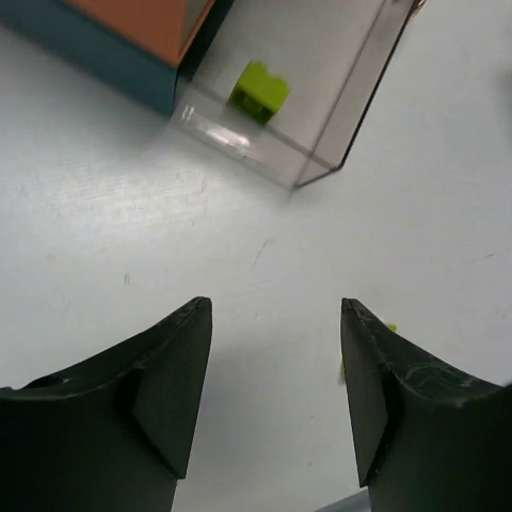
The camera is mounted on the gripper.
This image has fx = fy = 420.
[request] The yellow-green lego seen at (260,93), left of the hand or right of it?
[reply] left
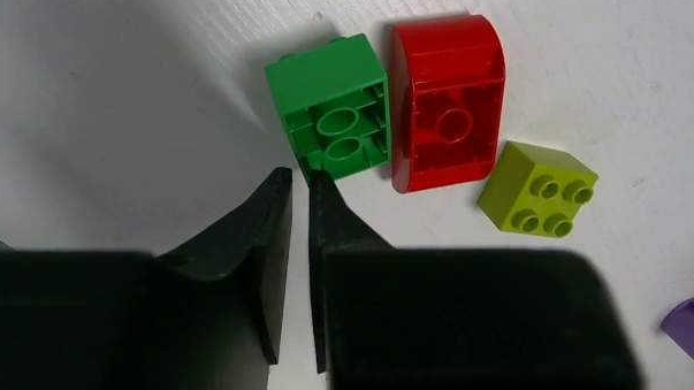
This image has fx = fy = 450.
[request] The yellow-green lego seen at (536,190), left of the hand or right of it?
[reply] right
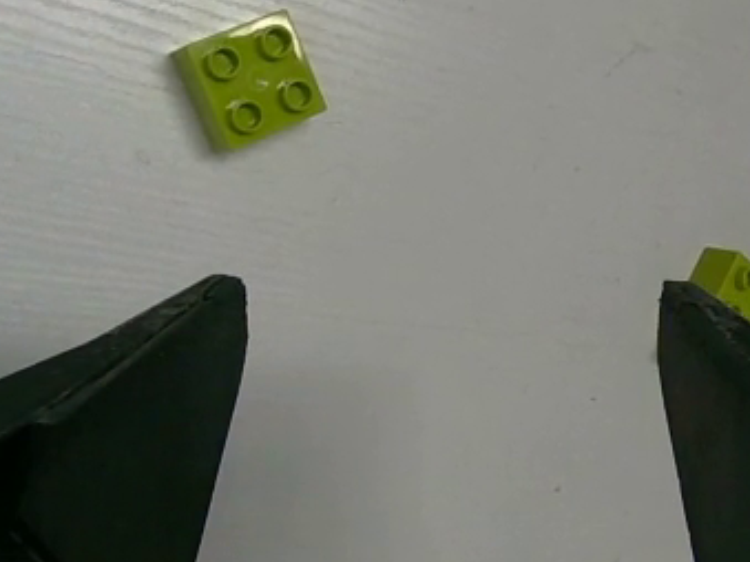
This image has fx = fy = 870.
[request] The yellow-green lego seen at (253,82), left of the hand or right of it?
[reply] left
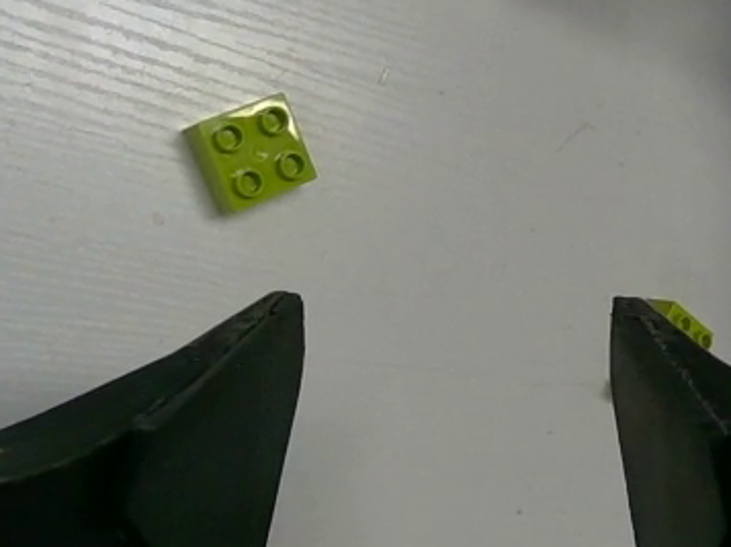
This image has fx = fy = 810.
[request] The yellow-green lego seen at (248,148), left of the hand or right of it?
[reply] left
